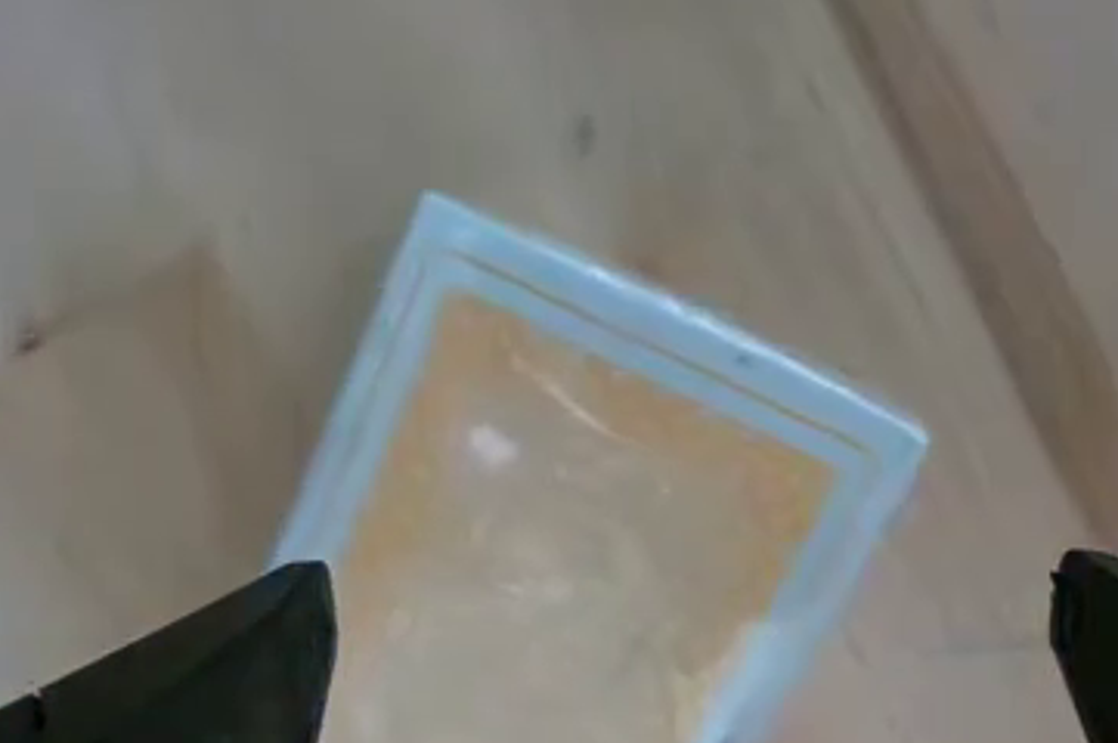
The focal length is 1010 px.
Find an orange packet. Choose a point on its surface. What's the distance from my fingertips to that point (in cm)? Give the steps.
Where the fingertips would meet: at (719, 610), depth ≈ 10.9 cm
Orange packet: at (580, 664), depth ≈ 15.8 cm
Ahead = object depth − fingertip depth = 15.8 − 10.9 = 4.9 cm
Right of the fingertips ≈ -1.7 cm
Down from the fingertips ≈ 1.7 cm
Total distance = √(ahead² + right² + down²) = √(4.9² + (-1.7)² + 1.7²) = 5.5 cm
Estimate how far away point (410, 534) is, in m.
0.155
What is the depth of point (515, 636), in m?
0.158
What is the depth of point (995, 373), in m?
0.142
